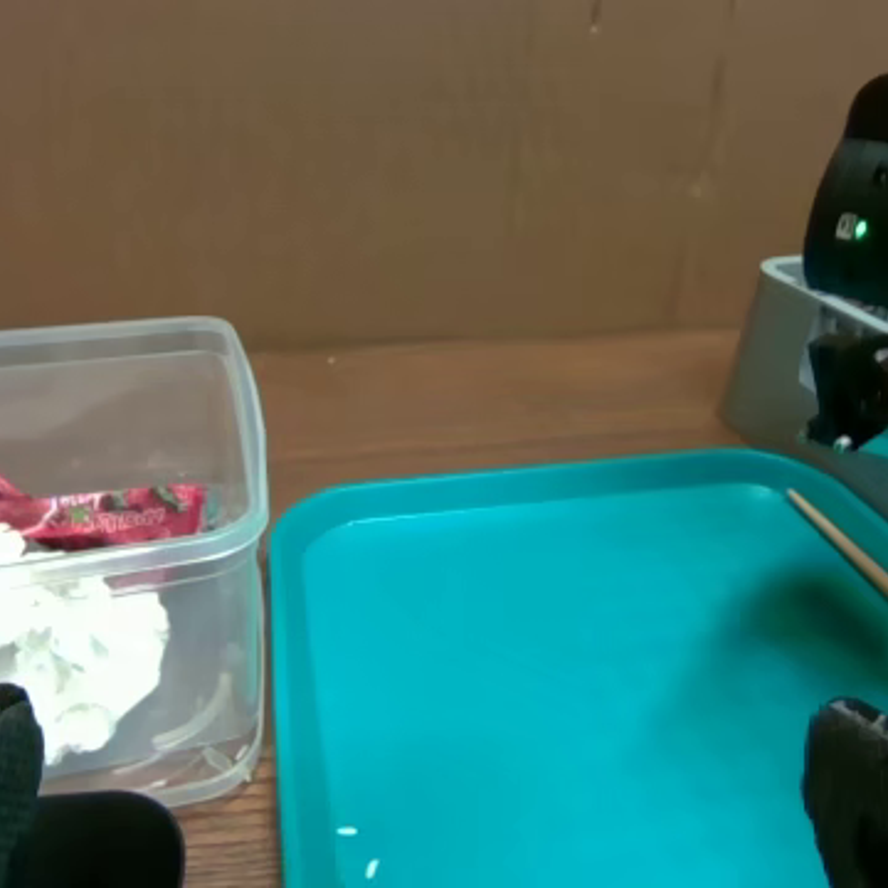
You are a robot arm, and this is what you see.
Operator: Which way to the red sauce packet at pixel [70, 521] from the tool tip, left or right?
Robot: Left, I think.
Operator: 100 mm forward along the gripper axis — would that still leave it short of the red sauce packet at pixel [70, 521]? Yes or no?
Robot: yes
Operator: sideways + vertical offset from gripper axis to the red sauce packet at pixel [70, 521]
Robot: You'd move 152 mm left and 107 mm down.
